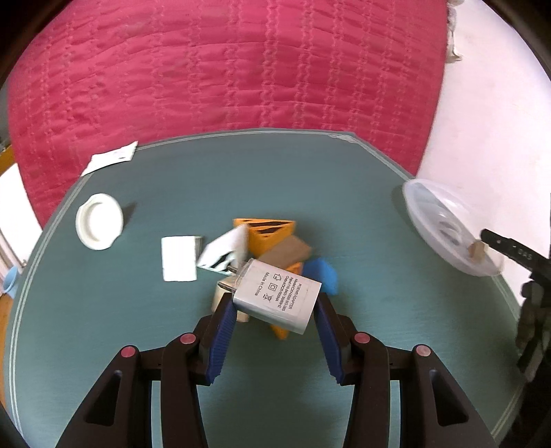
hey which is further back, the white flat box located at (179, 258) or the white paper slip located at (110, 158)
the white paper slip
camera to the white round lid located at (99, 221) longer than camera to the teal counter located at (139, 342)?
yep
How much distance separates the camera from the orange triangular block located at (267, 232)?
19.0 cm
